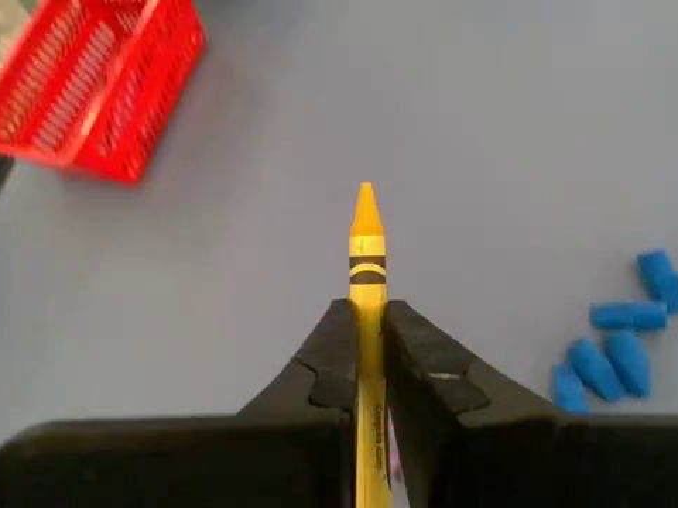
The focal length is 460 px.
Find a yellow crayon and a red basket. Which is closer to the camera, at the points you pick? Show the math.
Yellow crayon: at (365, 240), depth ≈ 10.7 cm
Red basket: at (79, 100), depth ≈ 34.4 cm
Depths: 10.7 < 34.4
Closer: yellow crayon
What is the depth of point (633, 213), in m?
0.194
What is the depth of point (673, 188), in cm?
19.2
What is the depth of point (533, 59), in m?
0.237
